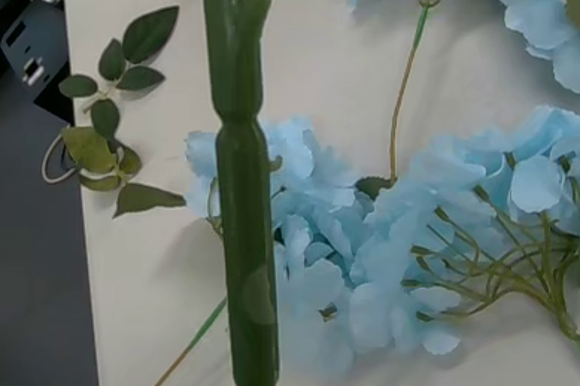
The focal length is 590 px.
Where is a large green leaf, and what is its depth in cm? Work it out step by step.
Pixel: (142, 38)
Edge pixels: (125, 57), (176, 6)
Size in pixels = √((176 − 125)² + (57 − 6)²) = 72 px
Actual size ≈ 7.4 cm
Depth = focal length × actual size / size in pixels = 590 × 7.4 / 72 = 60.6 cm
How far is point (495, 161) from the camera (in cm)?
27.8
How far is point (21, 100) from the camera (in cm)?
227.4
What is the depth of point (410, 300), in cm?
31.4
